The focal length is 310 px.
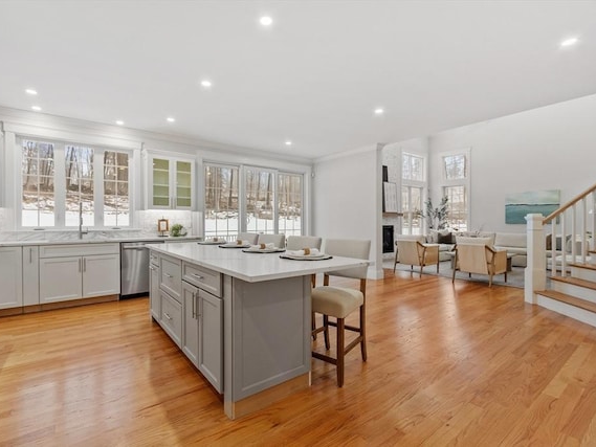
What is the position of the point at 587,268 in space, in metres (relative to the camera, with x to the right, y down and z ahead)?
(3.67, 0.57, 4.03)

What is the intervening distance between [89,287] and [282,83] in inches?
144

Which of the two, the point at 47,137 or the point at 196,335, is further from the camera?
the point at 47,137

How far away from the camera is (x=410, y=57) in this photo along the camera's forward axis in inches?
113

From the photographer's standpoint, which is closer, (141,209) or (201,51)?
(201,51)

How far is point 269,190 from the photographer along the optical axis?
6.90m

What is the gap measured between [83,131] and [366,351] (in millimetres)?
4971

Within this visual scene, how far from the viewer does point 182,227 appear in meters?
5.30

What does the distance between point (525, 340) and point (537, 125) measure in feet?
25.3

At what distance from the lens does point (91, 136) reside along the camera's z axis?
15.1 ft

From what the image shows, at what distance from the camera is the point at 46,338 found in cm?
292

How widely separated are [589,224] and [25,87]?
1000 cm

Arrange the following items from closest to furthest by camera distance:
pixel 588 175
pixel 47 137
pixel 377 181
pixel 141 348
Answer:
pixel 141 348, pixel 47 137, pixel 377 181, pixel 588 175

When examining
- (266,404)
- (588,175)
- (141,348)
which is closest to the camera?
(266,404)

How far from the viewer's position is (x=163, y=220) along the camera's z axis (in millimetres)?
5237

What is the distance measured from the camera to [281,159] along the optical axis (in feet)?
23.0

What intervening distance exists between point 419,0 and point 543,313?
383 centimetres

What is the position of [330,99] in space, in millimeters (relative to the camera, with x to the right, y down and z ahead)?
(405, -1567, 3894)

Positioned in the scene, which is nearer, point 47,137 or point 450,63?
point 450,63

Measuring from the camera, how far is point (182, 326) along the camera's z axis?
7.82 ft

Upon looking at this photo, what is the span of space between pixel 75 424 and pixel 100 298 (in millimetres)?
2953

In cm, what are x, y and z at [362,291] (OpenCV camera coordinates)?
(53, 56, 255)

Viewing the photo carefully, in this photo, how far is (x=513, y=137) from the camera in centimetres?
874
